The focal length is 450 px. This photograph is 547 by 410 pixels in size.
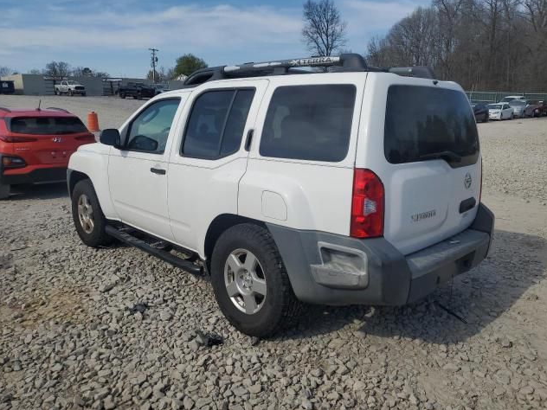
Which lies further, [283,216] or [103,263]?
[103,263]

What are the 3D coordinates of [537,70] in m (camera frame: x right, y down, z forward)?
(37.92, -19.30, 64.86)

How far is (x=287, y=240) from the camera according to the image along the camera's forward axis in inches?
118

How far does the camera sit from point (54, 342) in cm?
339

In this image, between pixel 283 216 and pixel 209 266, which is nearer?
pixel 283 216

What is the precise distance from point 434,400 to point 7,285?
3.93 metres

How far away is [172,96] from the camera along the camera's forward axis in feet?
13.9

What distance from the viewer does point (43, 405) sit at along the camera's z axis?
2.73 m

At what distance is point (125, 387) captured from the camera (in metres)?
2.90

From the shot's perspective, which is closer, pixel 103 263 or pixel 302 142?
pixel 302 142

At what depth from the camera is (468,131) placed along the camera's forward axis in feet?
12.1

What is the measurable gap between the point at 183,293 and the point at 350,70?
97.9 inches

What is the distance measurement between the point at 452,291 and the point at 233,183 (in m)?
2.41

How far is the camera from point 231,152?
3.46 meters

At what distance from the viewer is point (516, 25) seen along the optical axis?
238ft

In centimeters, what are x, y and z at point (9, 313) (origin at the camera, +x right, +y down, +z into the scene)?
(-225, 92, 385)

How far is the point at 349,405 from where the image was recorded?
2757 mm

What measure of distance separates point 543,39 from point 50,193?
78.4 meters

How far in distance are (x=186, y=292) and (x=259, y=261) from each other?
4.30ft

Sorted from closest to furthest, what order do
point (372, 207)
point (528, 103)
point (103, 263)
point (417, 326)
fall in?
1. point (372, 207)
2. point (417, 326)
3. point (103, 263)
4. point (528, 103)

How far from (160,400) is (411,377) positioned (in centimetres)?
163

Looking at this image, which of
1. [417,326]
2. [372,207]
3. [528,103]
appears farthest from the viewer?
[528,103]

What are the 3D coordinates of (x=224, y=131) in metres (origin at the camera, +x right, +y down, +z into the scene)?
(-0.39, -0.58, 3.59)
